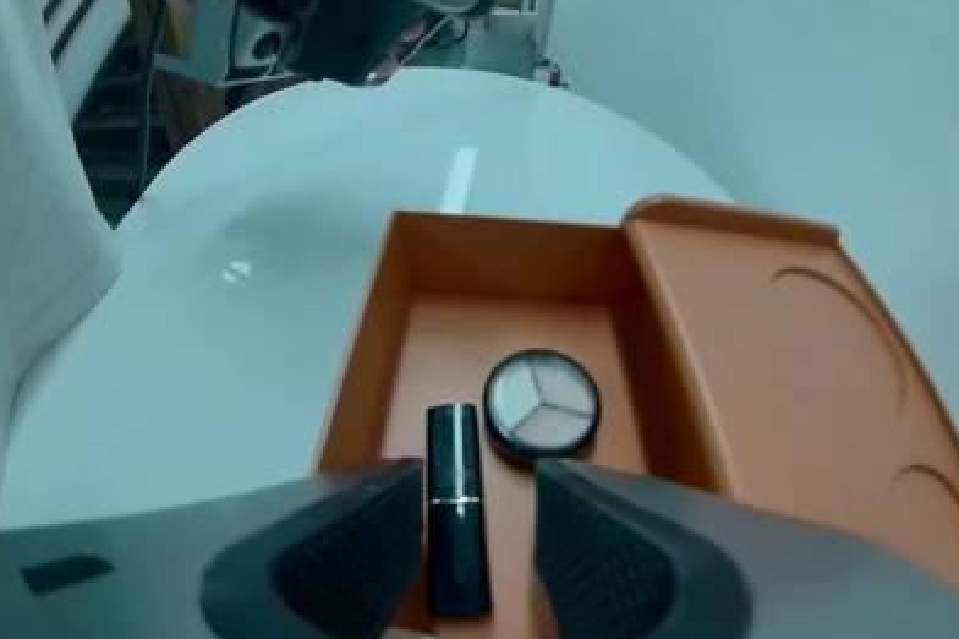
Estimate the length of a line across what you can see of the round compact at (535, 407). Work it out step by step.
Physical span: about 4.7 cm
Endpoints: (485, 407), (598, 407)
Span in the image = 598 - 485 = 113 px
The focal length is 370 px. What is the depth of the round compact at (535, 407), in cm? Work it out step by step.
Distance from the camera = focal length * physical span / span in the image = 370 * 4.7 / 113 = 15.4 cm
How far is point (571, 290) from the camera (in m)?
0.193
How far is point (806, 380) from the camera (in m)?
0.107
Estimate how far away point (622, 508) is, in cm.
7.4
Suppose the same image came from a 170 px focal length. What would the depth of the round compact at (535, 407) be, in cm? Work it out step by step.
Distance from the camera = focal length * physical span / span in the image = 170 * 4.7 / 113 = 7.1 cm
